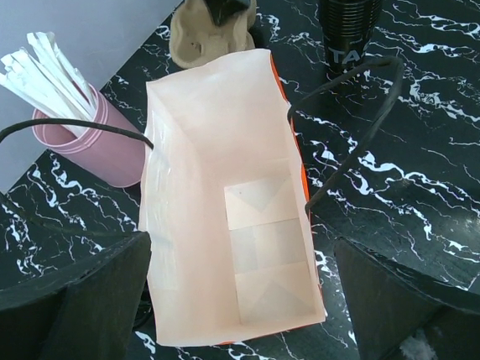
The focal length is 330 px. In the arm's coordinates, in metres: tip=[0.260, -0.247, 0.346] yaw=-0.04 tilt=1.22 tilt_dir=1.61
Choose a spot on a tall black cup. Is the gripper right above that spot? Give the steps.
Tall black cup: at (348, 17)
Going straight down, the gripper lands at: (291, 293)
Error right in the image ~ 0.098 m
Error up in the image ~ 0.344 m
Image right, in the arm's axes = (cos(yaw), sin(yaw)) = (cos(-0.04), sin(-0.04)) = (0.999, -0.040)
Image up, in the arm's axes = (-sin(yaw), cos(yaw)) = (0.040, 0.999)
Move = error right * image right + error up * image up = 0.098 * (0.999, -0.040) + 0.344 * (0.040, 0.999) = (0.112, 0.340) m
New position = tip + move = (0.260, -0.247) + (0.112, 0.340) = (0.372, 0.093) m
Length of the move = sqrt(0.112**2 + 0.340**2) = 0.358 m
Lined up (within 0.02 m)? 0.358 >= 0.02, so no
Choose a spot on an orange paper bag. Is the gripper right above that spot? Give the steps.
Orange paper bag: at (232, 276)
Going straight down, the gripper lands at: (291, 293)
Error right in the image ~ -0.082 m
Error up in the image ~ 0.024 m
Image right, in the arm's axes = (cos(yaw), sin(yaw)) = (cos(-0.04), sin(-0.04)) = (0.999, -0.040)
Image up, in the arm's axes = (-sin(yaw), cos(yaw)) = (0.040, 0.999)
Move = error right * image right + error up * image up = -0.082 * (0.999, -0.040) + 0.024 * (0.040, 0.999) = (-0.081, 0.027) m
New position = tip + move = (0.260, -0.247) + (-0.081, 0.027) = (0.179, -0.220) m
Length of the move = sqrt((-0.081)**2 + 0.027**2) = 0.085 m
Lined up (within 0.02 m)? 0.085 >= 0.02, so no
